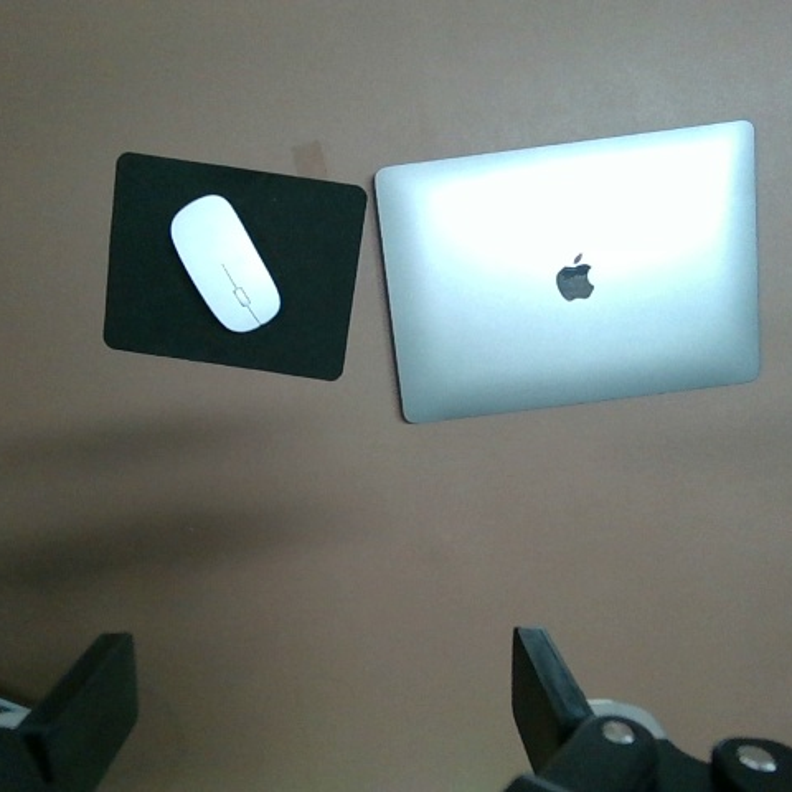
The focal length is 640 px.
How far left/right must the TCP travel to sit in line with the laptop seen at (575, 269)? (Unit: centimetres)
17.9 cm to the right.
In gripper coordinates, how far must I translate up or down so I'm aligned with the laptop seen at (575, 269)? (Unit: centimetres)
13.9 cm up.
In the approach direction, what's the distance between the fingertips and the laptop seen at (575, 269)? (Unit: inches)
About 14.6 in.
